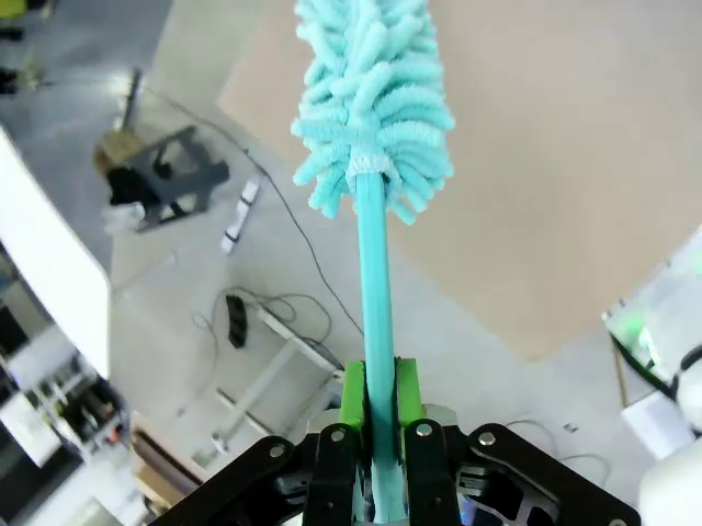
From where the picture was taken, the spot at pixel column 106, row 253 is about 2.49m away.
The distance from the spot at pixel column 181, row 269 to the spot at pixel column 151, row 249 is 0.27m.
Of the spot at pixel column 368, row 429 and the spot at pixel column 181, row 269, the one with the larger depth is the spot at pixel column 181, row 269.
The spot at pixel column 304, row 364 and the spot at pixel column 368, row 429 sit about 2.03m from each other.
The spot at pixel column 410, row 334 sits 1.71m from the camera.
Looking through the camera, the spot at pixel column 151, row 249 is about 2.24m away.
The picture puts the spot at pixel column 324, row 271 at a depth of 1.75m.
